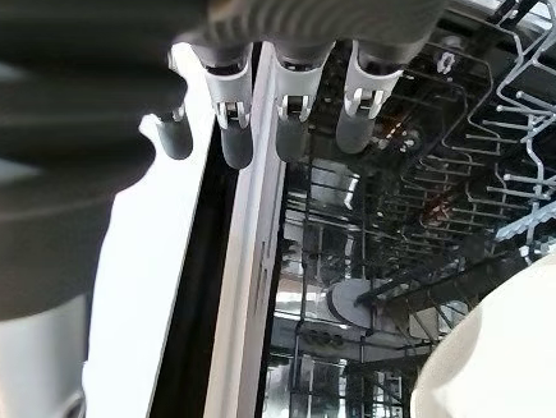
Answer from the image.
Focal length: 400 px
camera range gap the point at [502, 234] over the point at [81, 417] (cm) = 23.6
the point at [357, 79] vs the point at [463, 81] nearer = point at [357, 79]
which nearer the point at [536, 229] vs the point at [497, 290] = point at [497, 290]
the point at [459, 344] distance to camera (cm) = 24.1
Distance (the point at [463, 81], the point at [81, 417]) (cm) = 52.1
